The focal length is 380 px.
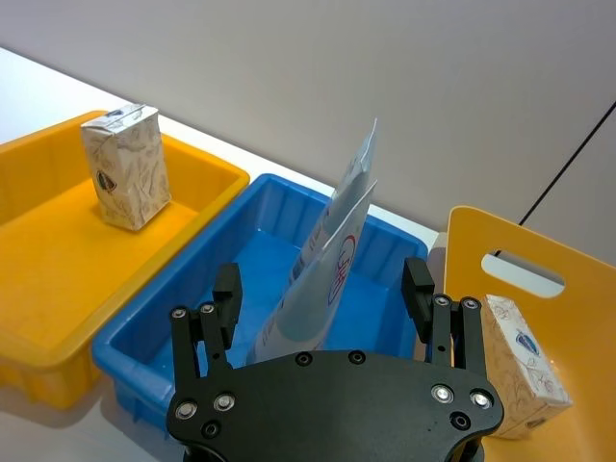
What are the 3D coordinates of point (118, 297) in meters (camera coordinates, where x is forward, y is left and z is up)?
(0.217, 0.110, -0.040)

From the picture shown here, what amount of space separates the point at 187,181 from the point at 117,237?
0.292ft

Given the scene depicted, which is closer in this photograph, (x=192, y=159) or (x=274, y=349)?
(x=274, y=349)

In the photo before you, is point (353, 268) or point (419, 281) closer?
point (419, 281)

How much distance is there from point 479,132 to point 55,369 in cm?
47.6

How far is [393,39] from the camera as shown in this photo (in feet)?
1.426

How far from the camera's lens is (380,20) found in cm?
42.7

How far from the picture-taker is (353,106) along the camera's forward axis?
19.35 inches

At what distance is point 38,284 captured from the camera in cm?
28.6

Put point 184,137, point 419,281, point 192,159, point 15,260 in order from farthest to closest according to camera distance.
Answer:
1. point 184,137
2. point 192,159
3. point 15,260
4. point 419,281

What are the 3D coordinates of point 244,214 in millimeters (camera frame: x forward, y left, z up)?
(352, 60, 14)

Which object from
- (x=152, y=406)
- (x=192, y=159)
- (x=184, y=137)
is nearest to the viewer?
(x=152, y=406)

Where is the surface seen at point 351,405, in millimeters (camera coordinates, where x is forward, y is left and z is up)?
(100, -11, -47)

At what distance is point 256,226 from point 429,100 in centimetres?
26.2

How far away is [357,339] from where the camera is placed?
341mm

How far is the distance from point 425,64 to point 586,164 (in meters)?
0.229

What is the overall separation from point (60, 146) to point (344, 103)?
1.065 feet

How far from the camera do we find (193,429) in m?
0.096

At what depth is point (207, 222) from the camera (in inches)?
11.75

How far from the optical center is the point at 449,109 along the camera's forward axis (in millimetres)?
459

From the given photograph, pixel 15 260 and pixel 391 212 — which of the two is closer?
pixel 15 260

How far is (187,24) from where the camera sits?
49.1 cm

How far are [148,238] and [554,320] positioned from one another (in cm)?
41.1
